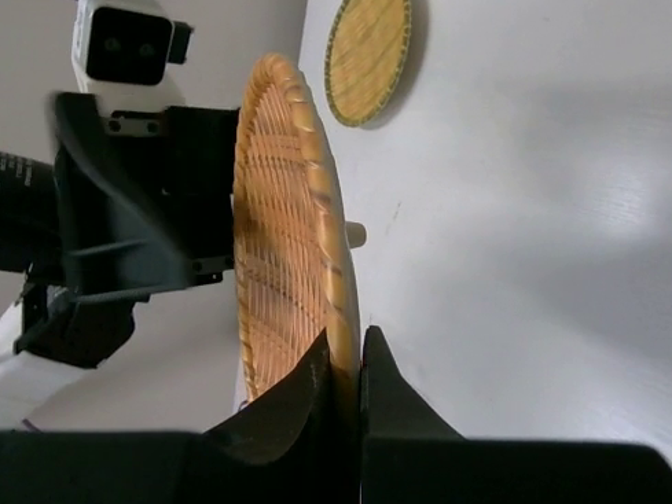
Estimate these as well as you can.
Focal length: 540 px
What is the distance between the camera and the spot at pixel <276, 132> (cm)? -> approx. 19.7 centimetres
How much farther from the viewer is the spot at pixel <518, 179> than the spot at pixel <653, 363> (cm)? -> approx. 10.6 centimetres
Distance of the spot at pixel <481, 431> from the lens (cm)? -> approx. 46.2 centimetres
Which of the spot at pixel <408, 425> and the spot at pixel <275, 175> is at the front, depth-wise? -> the spot at pixel <408, 425>
